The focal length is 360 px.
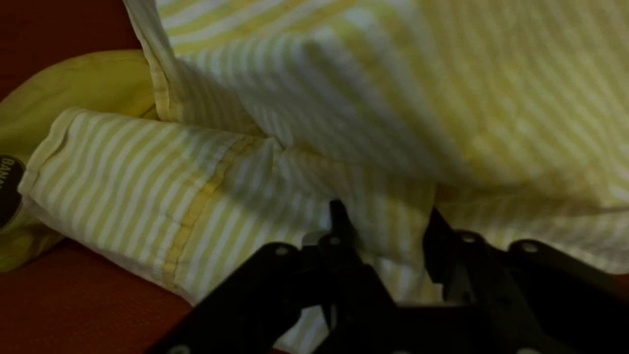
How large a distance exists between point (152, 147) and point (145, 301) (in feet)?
0.35

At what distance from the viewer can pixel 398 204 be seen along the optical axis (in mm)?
136

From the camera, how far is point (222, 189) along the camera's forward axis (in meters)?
0.18

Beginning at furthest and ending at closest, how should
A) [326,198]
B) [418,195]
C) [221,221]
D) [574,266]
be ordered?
1. [221,221]
2. [326,198]
3. [418,195]
4. [574,266]

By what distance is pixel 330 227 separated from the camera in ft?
0.48

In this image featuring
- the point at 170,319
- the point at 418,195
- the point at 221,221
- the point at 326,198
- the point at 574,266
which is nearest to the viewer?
the point at 574,266

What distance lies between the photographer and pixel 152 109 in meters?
0.25

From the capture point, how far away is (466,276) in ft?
0.33

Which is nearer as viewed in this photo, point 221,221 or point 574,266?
point 574,266

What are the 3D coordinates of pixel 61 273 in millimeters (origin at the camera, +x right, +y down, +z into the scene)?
(-178, 66, 252)

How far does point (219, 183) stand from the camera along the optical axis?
0.18m

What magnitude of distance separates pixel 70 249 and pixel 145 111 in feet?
0.41

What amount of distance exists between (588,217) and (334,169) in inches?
4.09

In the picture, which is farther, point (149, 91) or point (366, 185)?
point (149, 91)

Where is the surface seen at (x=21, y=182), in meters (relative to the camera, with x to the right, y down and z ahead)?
(-0.173, 0.002, 0.212)

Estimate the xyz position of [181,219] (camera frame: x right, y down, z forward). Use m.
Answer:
(-0.069, 0.020, 0.184)

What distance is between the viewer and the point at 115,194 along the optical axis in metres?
0.19

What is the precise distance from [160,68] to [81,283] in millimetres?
155

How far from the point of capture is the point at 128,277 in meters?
0.25

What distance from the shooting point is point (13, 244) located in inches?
9.31

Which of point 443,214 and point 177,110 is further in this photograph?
point 177,110

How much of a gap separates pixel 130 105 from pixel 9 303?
145 millimetres

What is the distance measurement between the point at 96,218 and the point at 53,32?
5.75 inches
